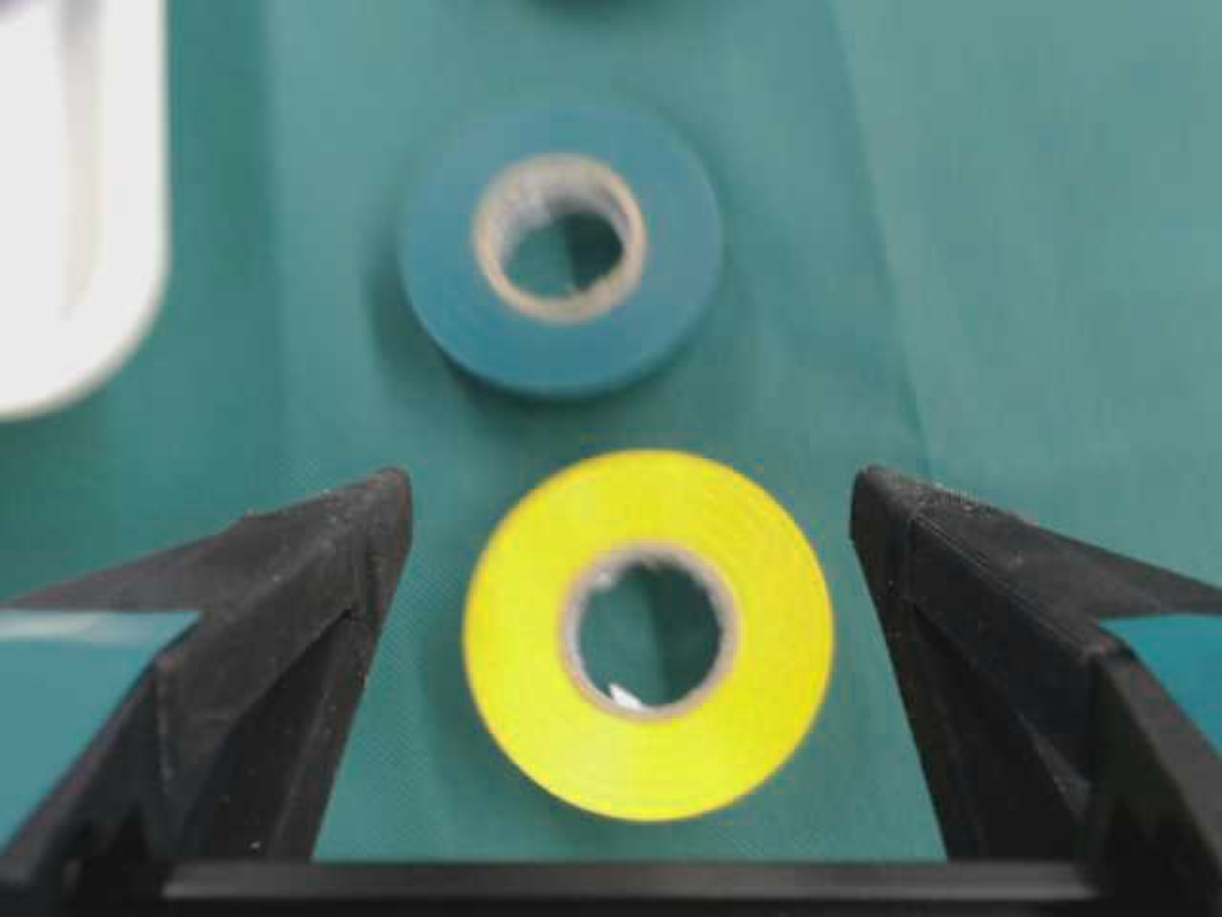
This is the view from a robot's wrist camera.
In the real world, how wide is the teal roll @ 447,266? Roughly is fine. I'd put it at 3 inches.
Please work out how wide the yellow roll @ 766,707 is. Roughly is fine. 3 inches
